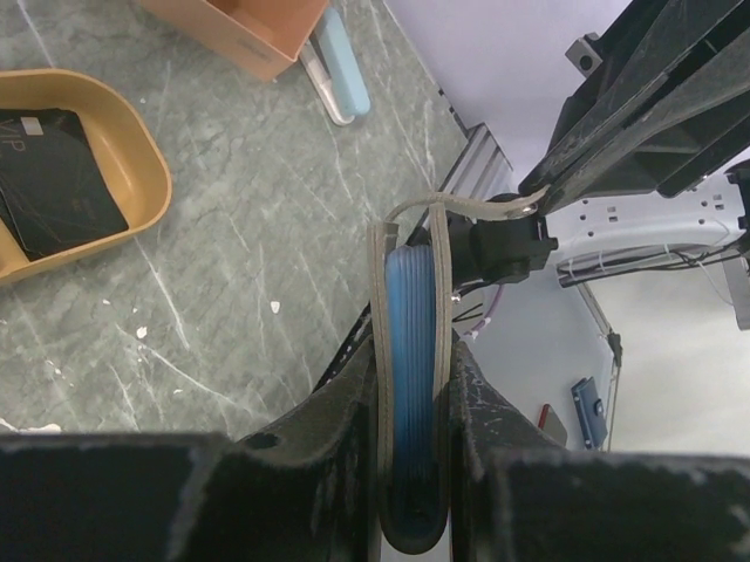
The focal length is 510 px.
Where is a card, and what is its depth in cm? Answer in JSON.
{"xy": [67, 216], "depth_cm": 30.8}
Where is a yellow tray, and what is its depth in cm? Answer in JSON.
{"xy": [46, 88], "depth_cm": 29.8}
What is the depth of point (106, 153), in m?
0.34
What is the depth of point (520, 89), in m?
0.73
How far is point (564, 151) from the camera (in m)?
0.16
